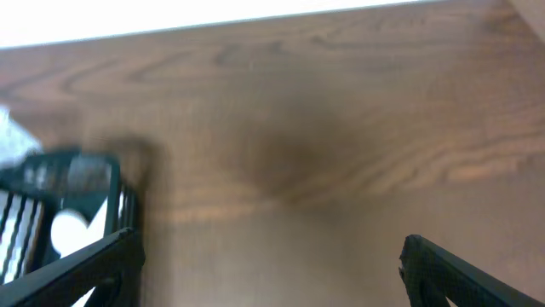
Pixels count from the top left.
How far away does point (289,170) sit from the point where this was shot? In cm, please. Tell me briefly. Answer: In this image, the depth of point (289,170) is roughly 36.7 cm.
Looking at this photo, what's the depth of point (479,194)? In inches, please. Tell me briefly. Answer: From where the picture was taken, point (479,194) is about 13.7 in away.
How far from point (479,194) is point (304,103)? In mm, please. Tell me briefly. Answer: In the real scene, point (304,103) and point (479,194) are separated by 258 mm, point to point.
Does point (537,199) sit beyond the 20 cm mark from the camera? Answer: Yes.
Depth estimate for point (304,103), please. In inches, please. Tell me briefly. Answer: The depth of point (304,103) is 16.3 in.
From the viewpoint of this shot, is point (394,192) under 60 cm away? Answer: Yes.
